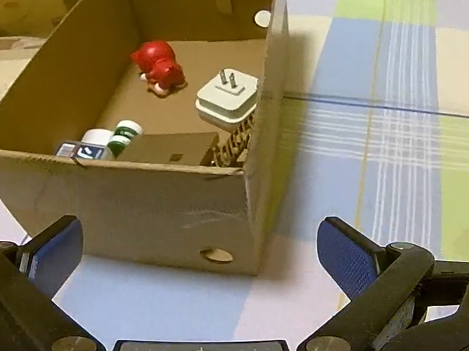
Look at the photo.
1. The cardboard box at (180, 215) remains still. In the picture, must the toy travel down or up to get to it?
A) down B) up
A) down
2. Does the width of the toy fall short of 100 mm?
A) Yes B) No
A) Yes
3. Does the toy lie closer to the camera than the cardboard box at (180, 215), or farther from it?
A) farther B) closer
A) farther
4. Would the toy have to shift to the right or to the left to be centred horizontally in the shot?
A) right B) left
A) right
